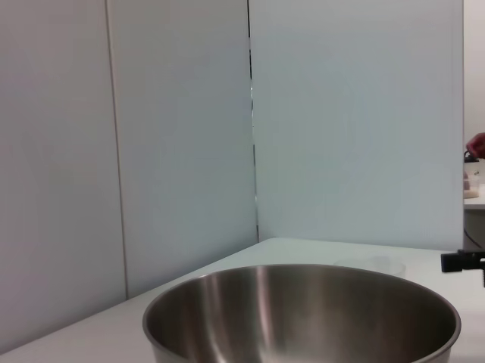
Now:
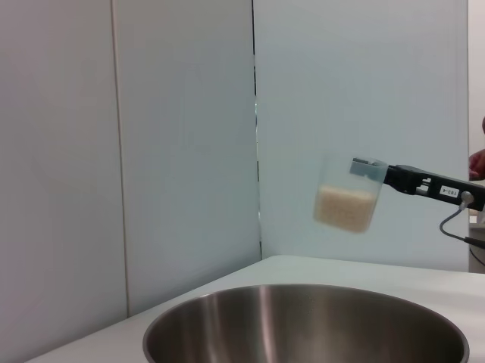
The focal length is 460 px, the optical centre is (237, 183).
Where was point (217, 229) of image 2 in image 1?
[214, 212]
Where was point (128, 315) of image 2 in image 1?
[127, 297]
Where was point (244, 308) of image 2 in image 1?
[241, 287]
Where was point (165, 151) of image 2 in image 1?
[161, 135]
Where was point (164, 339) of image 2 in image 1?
[163, 318]
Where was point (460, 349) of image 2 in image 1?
[452, 324]
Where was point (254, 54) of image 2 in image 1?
[249, 35]
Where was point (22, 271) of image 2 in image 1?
[21, 254]
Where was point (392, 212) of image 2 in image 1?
[387, 194]
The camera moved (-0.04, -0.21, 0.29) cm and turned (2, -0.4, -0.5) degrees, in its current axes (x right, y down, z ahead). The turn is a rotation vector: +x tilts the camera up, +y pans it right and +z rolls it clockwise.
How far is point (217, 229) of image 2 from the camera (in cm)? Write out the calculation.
Same point in image 1: (214, 212)
Lens distortion: small
With the camera's turn undone = (214, 212) rotated by (-2, 0.4, 0.5) degrees = (217, 228)
Shift in y = 228 - 229 = -1 px, too small to triangulate
Depth: about 82.6 cm
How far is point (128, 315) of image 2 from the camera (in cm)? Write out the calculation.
Same point in image 1: (127, 297)
Lens distortion: small
With the camera's turn undone = (127, 297) rotated by (-2, 0.4, 0.5) degrees = (128, 313)
Shift in y = 313 - 315 = -2 px, too small to triangulate
Depth: about 63.8 cm
